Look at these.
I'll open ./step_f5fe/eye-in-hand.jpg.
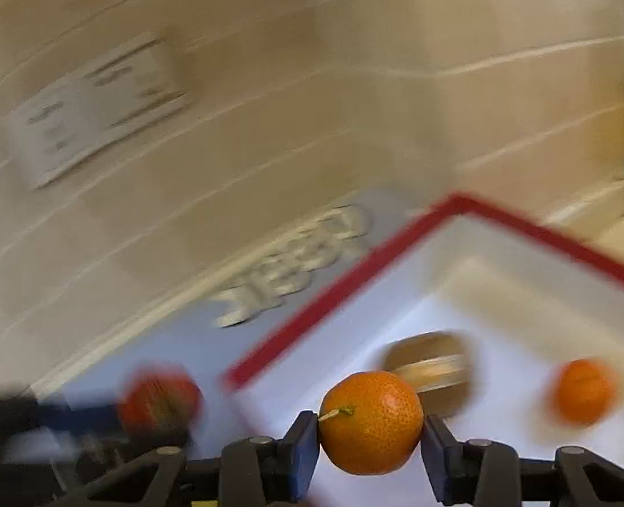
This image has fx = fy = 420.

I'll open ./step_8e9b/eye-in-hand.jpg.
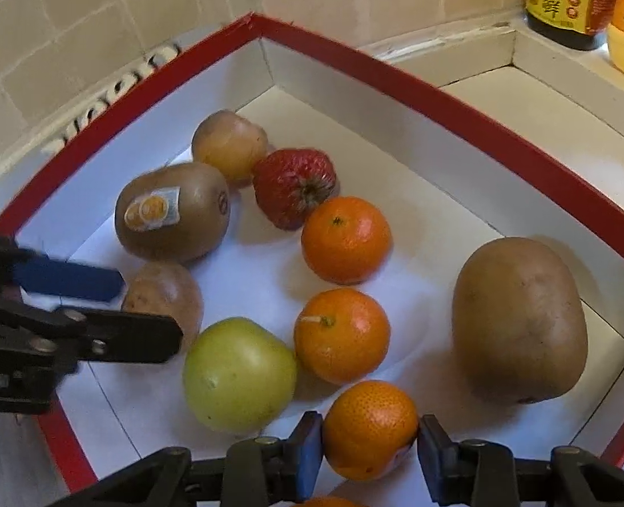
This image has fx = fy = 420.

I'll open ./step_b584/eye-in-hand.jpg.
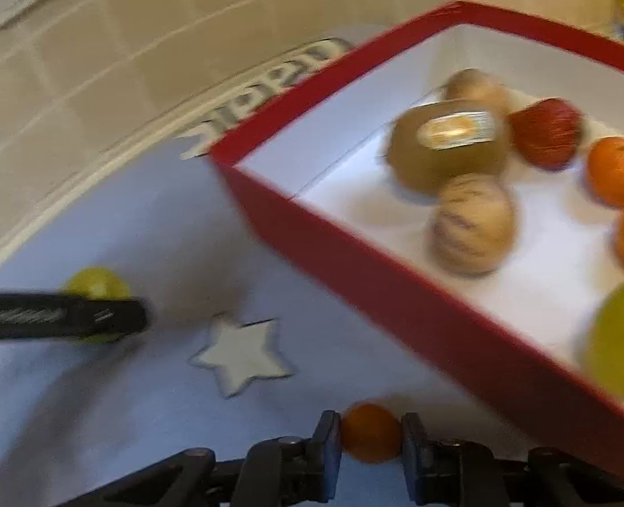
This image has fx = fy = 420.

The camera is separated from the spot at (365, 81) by 25.3 centimeters.
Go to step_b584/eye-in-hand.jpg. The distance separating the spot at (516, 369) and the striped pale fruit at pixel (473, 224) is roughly 7.3 centimeters.
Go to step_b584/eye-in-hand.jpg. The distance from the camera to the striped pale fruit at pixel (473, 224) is 16.6 centimeters.
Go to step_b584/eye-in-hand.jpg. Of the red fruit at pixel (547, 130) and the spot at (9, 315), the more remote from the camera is the red fruit at pixel (547, 130).
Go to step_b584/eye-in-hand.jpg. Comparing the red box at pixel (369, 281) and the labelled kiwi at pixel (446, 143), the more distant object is the labelled kiwi.
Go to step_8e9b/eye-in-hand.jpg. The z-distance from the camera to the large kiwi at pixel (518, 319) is 13.2 centimeters.
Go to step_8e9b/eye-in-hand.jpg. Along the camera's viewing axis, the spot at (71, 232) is 25.9 centimeters out.
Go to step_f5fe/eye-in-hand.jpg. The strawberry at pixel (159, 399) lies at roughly 16.8 centimeters from the camera.
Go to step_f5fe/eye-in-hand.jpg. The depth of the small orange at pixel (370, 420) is 11.3 centimeters.
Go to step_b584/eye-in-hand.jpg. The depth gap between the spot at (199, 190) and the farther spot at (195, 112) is 8.6 centimeters.
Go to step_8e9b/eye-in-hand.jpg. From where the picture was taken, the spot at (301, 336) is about 16.8 centimeters away.
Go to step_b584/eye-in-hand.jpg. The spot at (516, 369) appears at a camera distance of 10.9 centimeters.
